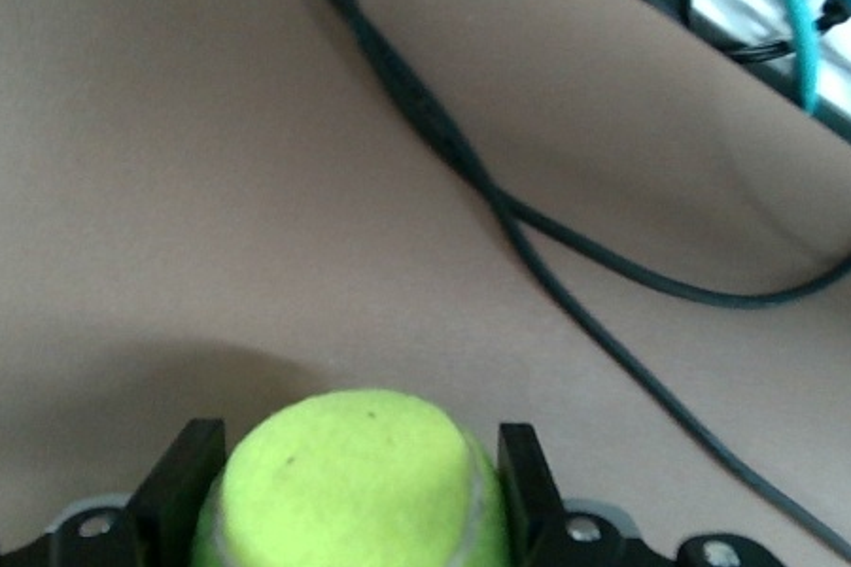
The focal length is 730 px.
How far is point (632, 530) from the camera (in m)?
0.15
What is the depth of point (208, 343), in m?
0.17
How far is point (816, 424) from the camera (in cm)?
26.0
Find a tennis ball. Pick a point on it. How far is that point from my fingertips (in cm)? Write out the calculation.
Where the fingertips would meet: at (365, 458), depth ≈ 16.4 cm
Tennis ball: at (354, 516), depth ≈ 12.0 cm
Forward = object depth - fingertip depth = 12.0 - 16.4 = -4.4 cm
Right of the fingertips ≈ 0.1 cm
Down from the fingertips ≈ -0.6 cm
Distance = √(forward² + right² + down²) = √((-4.4)² + 0.1² + (-0.6)²) = 4.4 cm
